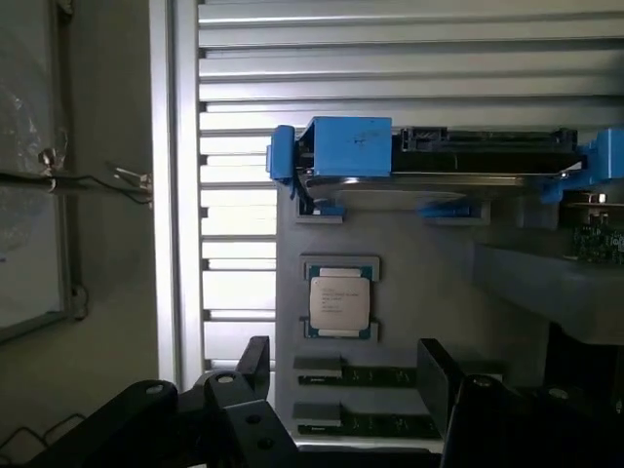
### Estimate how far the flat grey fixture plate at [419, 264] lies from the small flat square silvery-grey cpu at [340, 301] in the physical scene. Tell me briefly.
My estimate is 6.4 cm.

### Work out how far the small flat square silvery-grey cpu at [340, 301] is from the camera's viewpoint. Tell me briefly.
Approximately 27.0 cm.

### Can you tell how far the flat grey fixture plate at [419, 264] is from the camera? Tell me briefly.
Maybe 28.0 cm.

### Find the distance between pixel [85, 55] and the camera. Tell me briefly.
It's roughly 109.5 cm from the lens.

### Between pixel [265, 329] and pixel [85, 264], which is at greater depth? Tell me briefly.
Pixel [85, 264] is farther.

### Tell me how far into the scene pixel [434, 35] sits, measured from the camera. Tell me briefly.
Roughly 27.8 cm.

